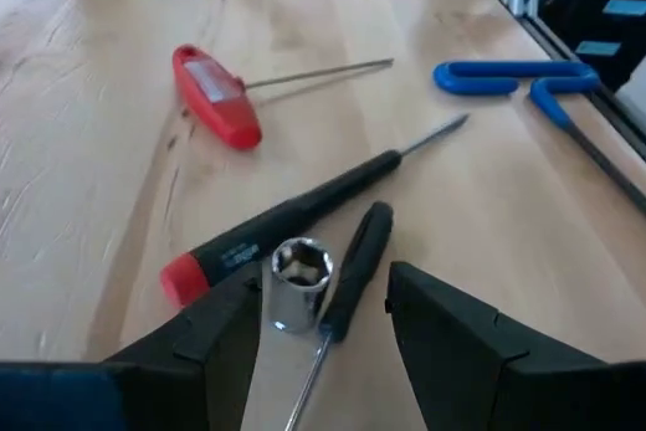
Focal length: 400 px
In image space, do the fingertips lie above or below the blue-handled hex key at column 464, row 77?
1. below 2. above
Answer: 1
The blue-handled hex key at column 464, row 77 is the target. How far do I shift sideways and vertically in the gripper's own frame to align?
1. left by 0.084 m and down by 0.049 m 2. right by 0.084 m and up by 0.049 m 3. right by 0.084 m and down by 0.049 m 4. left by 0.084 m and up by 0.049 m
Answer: 2
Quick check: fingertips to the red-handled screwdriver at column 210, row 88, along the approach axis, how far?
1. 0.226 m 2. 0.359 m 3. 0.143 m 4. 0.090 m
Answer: 4
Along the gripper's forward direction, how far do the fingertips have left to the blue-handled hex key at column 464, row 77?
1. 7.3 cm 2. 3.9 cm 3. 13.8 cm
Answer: 3
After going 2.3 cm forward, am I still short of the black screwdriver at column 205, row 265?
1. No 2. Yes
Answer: 1
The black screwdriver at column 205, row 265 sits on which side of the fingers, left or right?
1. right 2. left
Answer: 2
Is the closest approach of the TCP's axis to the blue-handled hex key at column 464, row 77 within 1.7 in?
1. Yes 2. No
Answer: 2
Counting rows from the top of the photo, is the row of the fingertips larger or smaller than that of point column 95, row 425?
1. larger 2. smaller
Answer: 2
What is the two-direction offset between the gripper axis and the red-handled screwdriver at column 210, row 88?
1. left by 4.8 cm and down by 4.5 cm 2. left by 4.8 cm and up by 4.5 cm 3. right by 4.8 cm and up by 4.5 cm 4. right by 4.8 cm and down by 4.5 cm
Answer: 2
